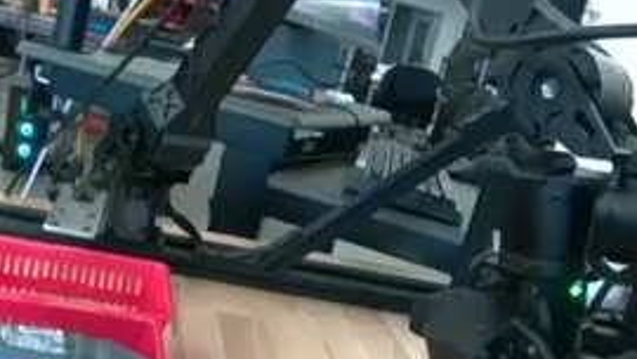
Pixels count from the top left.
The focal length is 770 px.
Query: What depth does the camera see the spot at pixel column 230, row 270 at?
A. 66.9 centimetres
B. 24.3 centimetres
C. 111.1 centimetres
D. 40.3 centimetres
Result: A. 66.9 centimetres
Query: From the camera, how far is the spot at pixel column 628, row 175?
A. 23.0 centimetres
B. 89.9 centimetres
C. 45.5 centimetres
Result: C. 45.5 centimetres
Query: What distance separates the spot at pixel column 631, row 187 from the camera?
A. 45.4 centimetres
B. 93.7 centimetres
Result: A. 45.4 centimetres
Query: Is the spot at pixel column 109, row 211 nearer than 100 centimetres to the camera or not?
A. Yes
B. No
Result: A. Yes
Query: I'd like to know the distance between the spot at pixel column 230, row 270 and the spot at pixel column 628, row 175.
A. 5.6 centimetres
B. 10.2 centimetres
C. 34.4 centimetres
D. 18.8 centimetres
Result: C. 34.4 centimetres
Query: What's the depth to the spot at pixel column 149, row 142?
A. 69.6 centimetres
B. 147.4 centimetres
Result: A. 69.6 centimetres
